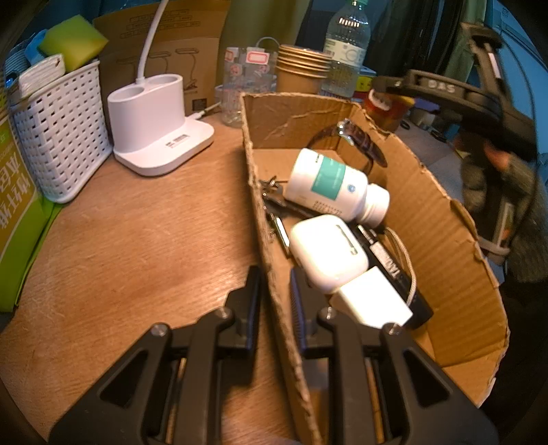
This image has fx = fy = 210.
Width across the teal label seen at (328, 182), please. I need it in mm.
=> 18 millimetres
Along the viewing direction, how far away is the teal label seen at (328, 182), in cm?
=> 13.9 centimetres
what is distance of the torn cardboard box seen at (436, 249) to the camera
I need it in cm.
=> 11.4 centimetres
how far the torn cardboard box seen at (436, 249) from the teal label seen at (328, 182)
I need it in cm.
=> 9.4 centimetres
